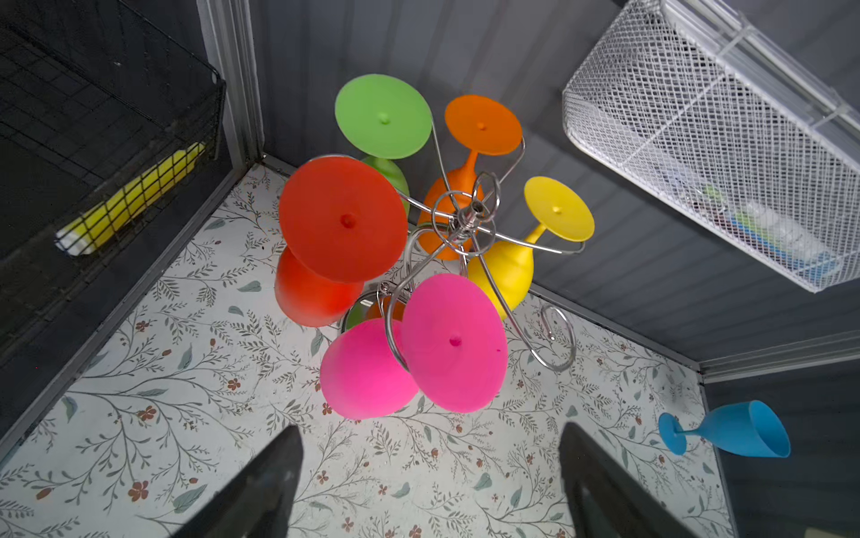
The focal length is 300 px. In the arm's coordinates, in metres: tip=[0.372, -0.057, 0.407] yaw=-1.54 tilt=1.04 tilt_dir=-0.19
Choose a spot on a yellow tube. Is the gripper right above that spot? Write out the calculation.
Yellow tube: pixel (91, 228)
Spot straight below the gripper: (325, 459)
Gap right in the picture ≈ -0.169 m
Gap up in the picture ≈ 0.103 m
Picture right, in the arm's axes = (cos(yaw), sin(yaw)) = (cos(-1.54), sin(-1.54)) = (0.031, -1.000)
Picture up, in the arm's axes = (-sin(yaw), cos(yaw)) = (1.000, 0.031)
Move = gap right × picture right + gap up × picture up = -0.169 × (0.031, -1.000) + 0.103 × (1.000, 0.031) = (0.098, 0.172) m
New position = tip + move = (0.372, -0.057) + (0.098, 0.172) = (0.470, 0.115) m
Length of the move = √(0.098² + 0.172²) = 0.198 m
Lined up (within 0.02 m)? 0.198 ≥ 0.02, so no
